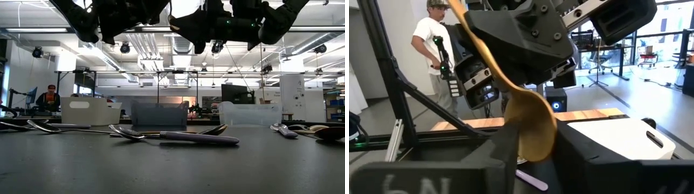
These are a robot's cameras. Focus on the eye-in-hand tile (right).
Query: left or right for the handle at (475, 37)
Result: Left.
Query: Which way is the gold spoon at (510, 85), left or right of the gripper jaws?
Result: Left.
